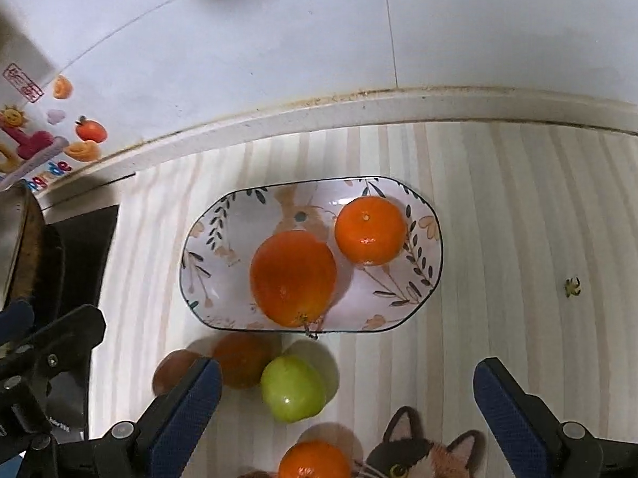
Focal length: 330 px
If your backpack had only a little room left, which would be harder to squeeze in: the smaller orange near (370, 229) or the oval rabbit-patterned plate near (220, 248)?

The oval rabbit-patterned plate.

Suppose a drawer is sized exactly for the oval rabbit-patterned plate near (220, 248). Could the smaller orange near (370, 229) go in it?

Yes.

